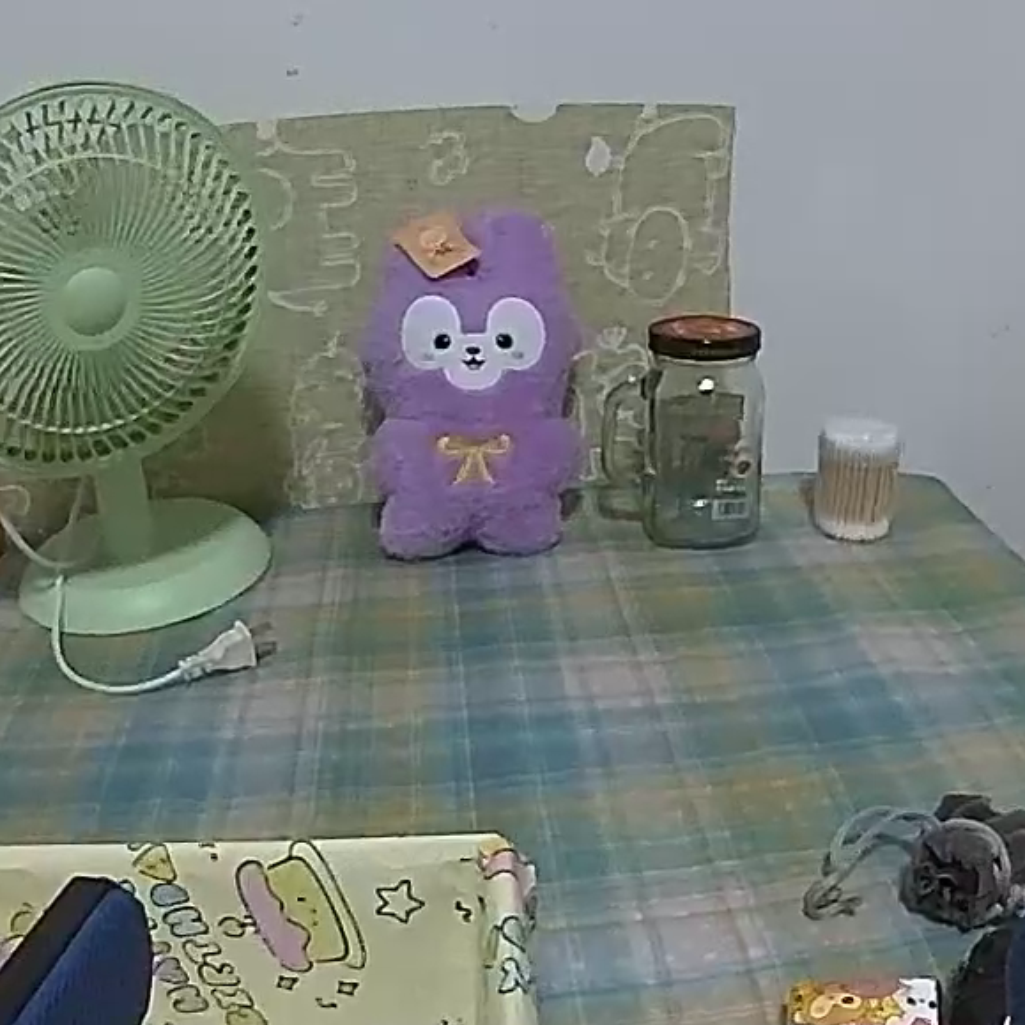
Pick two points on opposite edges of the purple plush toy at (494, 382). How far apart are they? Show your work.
Physical size ≈ 12.8 cm
Edges: (368, 388), (566, 379)
Size in pixels = √((566 - 368)² + (388 - 379)²) = 198 px
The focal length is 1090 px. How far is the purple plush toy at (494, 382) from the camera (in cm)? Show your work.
Distance = focal length × physical size / size in pixels = 1090 × 12.8 / 198 = 70.5 cm
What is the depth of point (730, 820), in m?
0.463
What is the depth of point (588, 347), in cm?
76.7
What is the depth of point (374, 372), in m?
0.697
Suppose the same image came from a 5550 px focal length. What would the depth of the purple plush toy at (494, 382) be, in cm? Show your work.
Distance = focal length × physical size / size in pixels = 5550 × 12.8 / 198 = 358.8 cm
